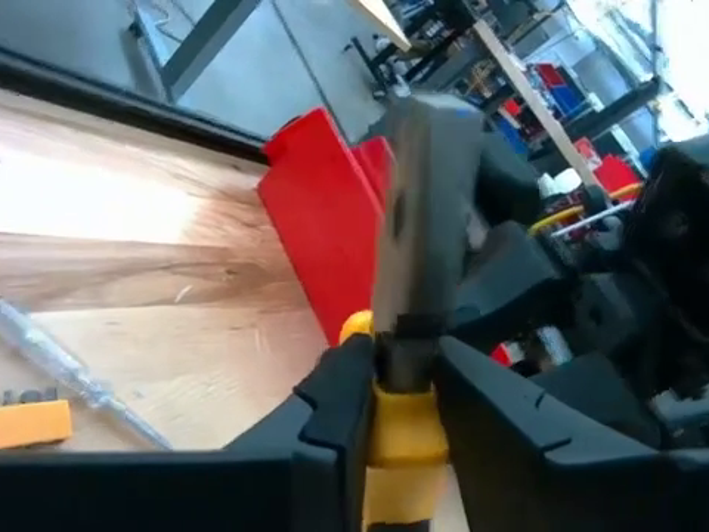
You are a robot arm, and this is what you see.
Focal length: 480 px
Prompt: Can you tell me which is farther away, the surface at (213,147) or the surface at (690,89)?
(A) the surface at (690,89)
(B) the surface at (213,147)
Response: (A) the surface at (690,89)

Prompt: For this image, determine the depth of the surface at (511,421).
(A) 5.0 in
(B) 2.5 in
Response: (B) 2.5 in

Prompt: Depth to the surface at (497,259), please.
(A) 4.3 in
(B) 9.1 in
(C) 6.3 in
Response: (C) 6.3 in

